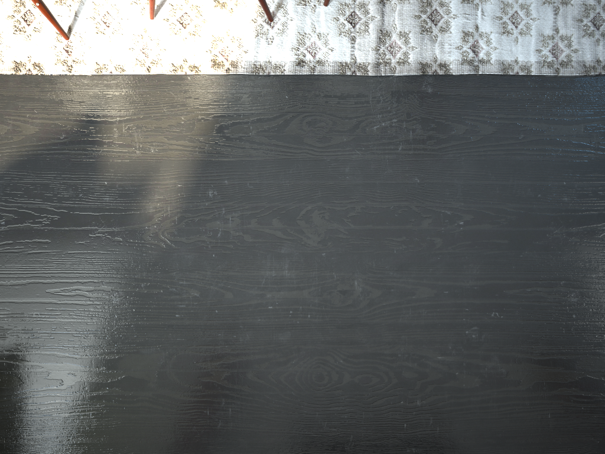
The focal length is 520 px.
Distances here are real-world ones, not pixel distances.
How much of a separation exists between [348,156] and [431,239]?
0.38 metres

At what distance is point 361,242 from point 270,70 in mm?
635

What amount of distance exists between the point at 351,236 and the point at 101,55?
1.00 meters

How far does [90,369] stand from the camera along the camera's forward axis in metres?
1.71

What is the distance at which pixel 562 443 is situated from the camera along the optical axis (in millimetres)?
1713

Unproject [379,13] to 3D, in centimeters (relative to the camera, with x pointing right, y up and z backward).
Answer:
(25, 69, -171)

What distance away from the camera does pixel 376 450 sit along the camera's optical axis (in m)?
1.71

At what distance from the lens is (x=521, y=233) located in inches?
67.4

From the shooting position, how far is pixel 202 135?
1.71m

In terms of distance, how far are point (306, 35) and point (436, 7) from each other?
43 centimetres

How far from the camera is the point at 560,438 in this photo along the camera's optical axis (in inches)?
67.4

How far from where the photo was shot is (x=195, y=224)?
5.62 ft

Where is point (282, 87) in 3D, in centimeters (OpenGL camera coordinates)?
(-6, 46, -171)

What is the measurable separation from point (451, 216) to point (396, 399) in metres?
0.62

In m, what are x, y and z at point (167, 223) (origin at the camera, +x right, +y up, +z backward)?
(-0.44, 0.01, -1.71)

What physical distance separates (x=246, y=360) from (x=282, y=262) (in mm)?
339

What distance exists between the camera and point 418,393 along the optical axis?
171 centimetres

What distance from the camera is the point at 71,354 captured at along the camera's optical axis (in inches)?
67.5
